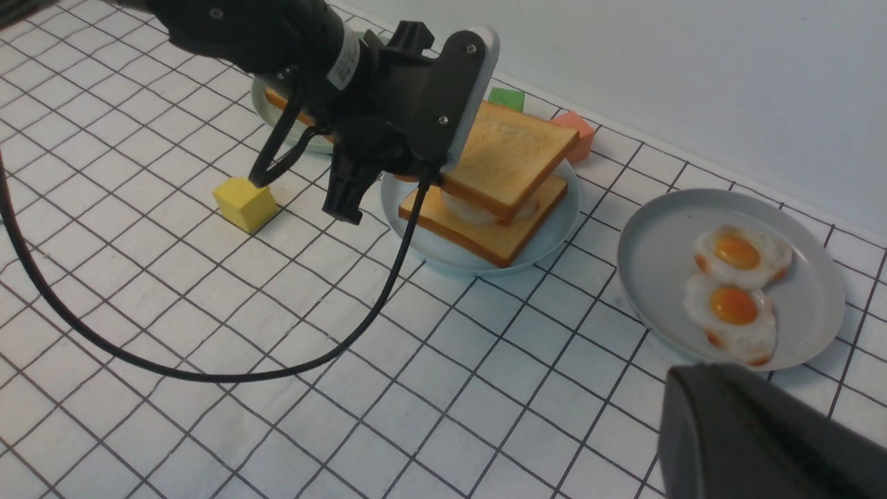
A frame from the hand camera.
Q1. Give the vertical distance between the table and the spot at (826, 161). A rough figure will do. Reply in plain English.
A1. It's 5 cm up.

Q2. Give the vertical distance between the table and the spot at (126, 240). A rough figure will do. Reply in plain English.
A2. It's 0 cm up.

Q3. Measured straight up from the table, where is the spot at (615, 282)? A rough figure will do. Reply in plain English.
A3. It's 0 cm up.

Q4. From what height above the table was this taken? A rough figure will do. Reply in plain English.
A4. It's 45 cm up.

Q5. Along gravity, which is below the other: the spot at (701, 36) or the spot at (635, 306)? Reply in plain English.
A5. It's the spot at (635, 306).

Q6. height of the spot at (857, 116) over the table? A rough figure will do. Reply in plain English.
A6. It's 10 cm up.

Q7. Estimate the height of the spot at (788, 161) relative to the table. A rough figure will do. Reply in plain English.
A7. Its height is 3 cm.

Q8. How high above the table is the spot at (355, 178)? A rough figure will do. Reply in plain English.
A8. It's 15 cm up.

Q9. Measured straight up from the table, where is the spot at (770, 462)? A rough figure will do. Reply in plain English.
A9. It's 38 cm up.

